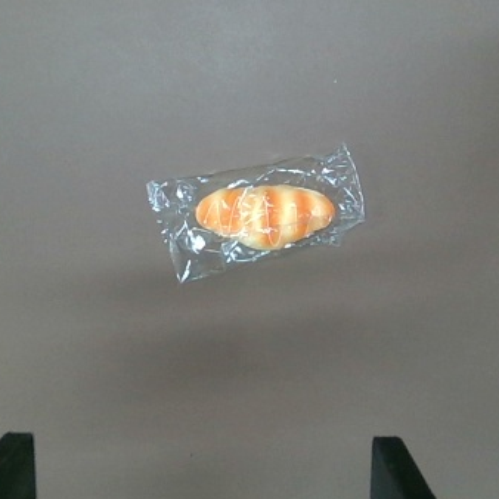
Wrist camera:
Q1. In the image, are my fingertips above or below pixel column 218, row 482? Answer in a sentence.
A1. The fingertips appear above pixel column 218, row 482 in the image.

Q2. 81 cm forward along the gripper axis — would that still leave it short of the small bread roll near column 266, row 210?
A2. no

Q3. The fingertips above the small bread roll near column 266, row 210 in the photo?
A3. No.

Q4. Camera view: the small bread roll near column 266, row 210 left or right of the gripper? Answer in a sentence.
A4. Relative to the gripper, the small bread roll near column 266, row 210 is on the right.

